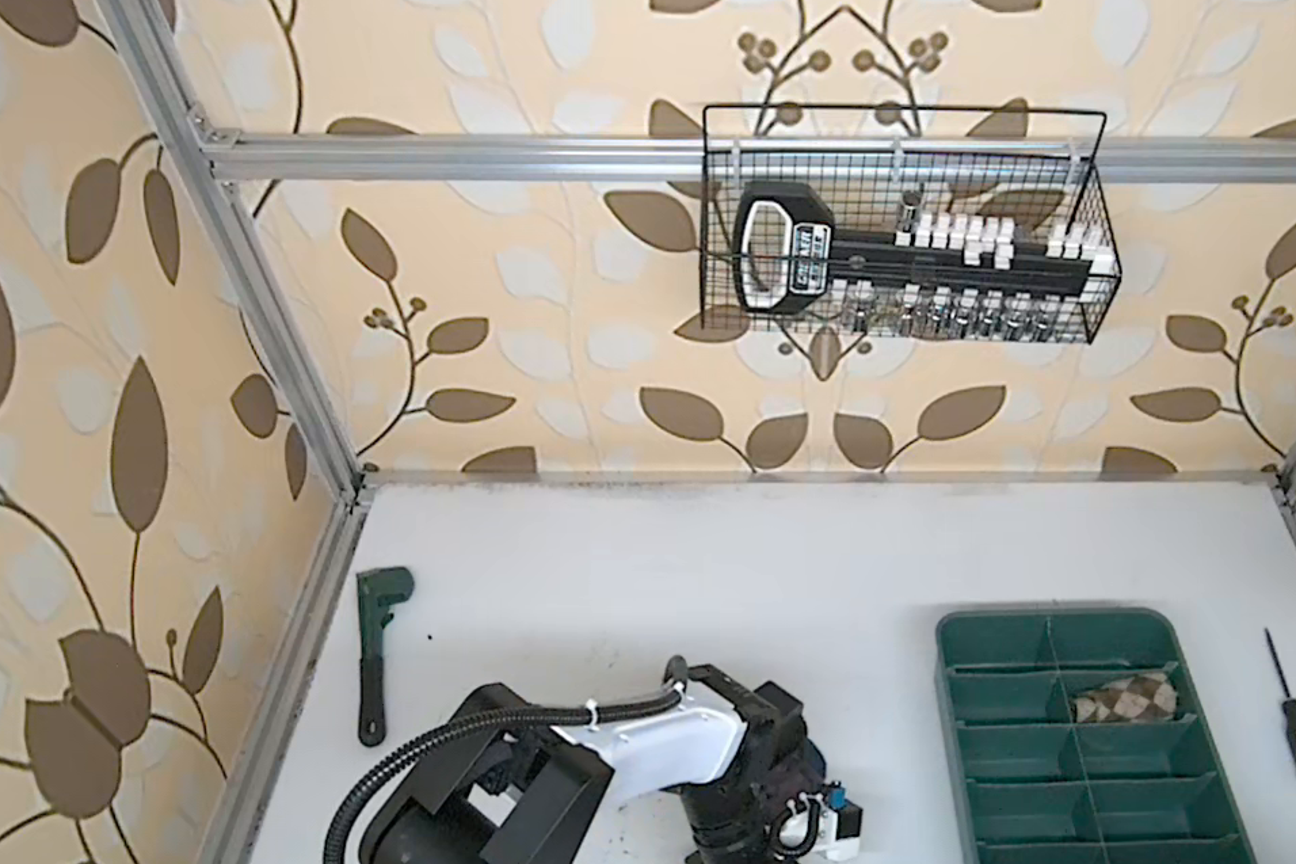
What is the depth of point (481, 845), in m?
0.53
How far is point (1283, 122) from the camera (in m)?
0.92
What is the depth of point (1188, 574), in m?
1.14
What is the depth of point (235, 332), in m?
1.06
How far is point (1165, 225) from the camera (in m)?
1.01
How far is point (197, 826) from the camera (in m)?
0.97
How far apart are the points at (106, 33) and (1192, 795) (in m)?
1.15
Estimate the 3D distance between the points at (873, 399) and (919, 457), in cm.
10.8
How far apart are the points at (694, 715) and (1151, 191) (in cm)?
70.8
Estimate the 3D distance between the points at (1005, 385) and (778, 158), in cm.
39.3
